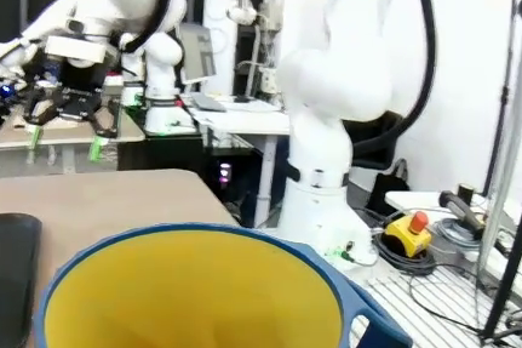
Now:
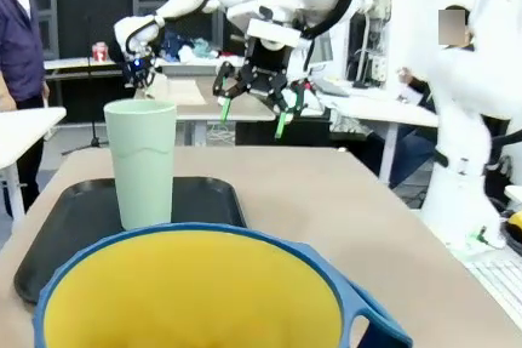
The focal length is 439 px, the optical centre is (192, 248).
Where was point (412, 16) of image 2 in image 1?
[303, 26]
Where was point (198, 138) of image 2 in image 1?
[66, 164]
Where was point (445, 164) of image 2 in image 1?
[296, 177]
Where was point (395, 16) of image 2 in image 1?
[285, 28]
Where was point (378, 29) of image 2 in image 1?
[269, 41]
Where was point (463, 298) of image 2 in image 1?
hidden
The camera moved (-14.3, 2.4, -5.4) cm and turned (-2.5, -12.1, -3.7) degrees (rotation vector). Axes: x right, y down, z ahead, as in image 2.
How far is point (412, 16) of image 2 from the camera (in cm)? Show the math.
In image 1: (303, 26)
Lens distortion: too large to triangulate
Depth ≈ 361.7 cm
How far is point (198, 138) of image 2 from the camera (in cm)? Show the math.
In image 1: (66, 164)
Lens distortion: too large to triangulate
Depth ≈ 181.9 cm
